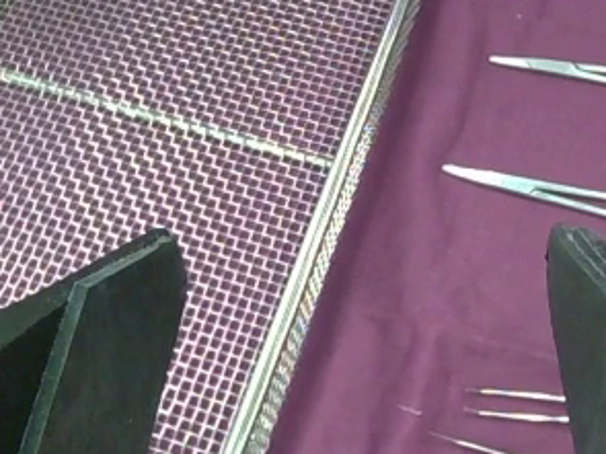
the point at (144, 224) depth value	386mm
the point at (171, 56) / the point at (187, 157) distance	58mm
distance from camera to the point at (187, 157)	398mm
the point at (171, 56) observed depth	418mm
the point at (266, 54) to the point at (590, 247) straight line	307mm
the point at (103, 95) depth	415mm
